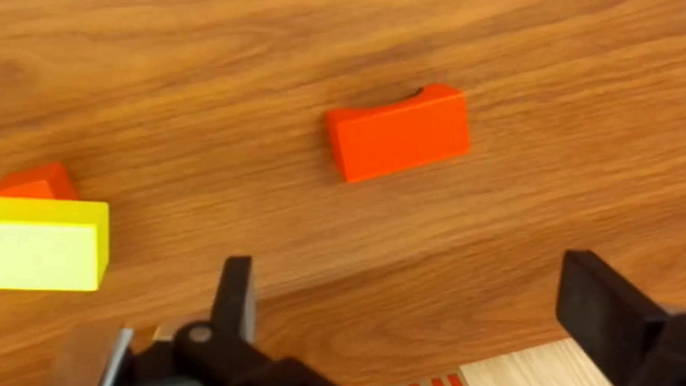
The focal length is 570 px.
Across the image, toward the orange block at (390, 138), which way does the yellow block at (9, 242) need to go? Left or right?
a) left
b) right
b) right
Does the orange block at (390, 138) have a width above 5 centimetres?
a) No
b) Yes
a) No
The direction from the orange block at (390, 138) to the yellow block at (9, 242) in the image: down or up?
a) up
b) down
b) down
